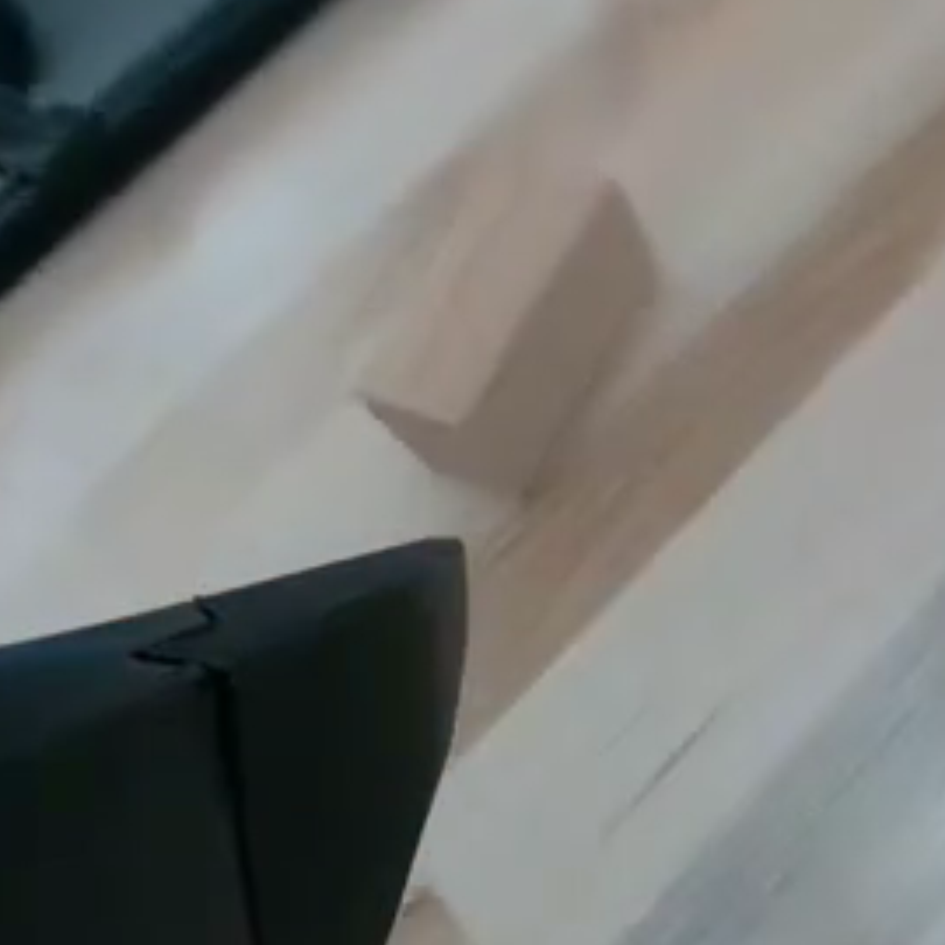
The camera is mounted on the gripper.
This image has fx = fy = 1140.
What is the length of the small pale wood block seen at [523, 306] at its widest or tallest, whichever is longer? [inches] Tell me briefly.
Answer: Maybe 2.7 inches.
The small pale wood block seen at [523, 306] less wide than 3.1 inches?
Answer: Yes.
